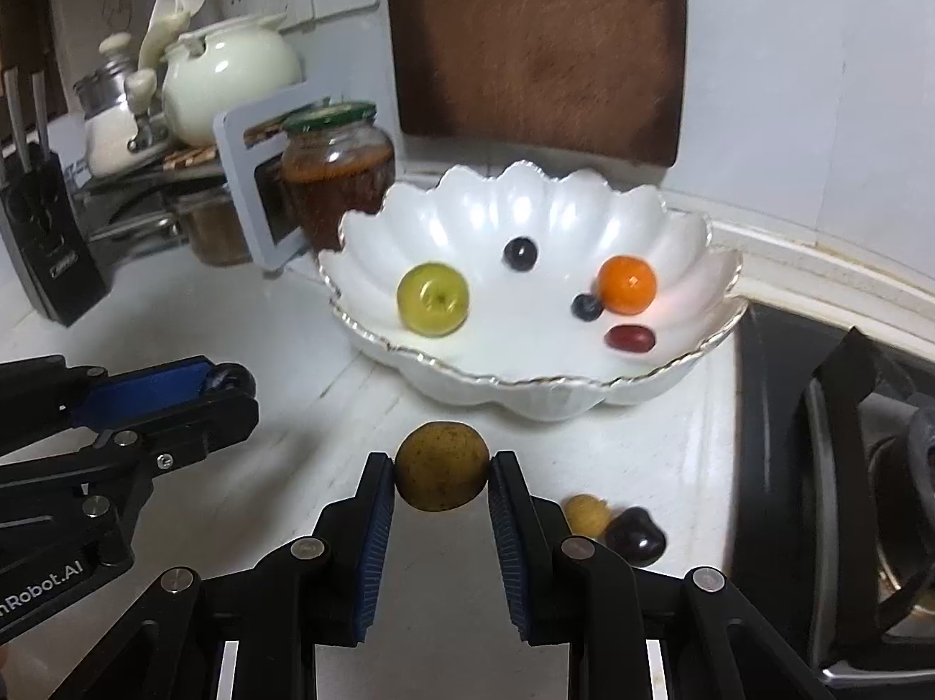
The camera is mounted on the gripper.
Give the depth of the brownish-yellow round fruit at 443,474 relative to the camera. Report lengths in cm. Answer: 11.4 cm
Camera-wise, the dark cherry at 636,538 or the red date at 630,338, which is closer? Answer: the dark cherry
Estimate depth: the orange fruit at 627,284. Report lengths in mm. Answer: 288 mm
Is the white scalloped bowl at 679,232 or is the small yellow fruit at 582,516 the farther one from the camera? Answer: the white scalloped bowl
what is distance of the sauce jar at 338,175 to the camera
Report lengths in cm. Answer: 33.0 cm
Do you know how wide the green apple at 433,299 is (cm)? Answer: 4.7 cm
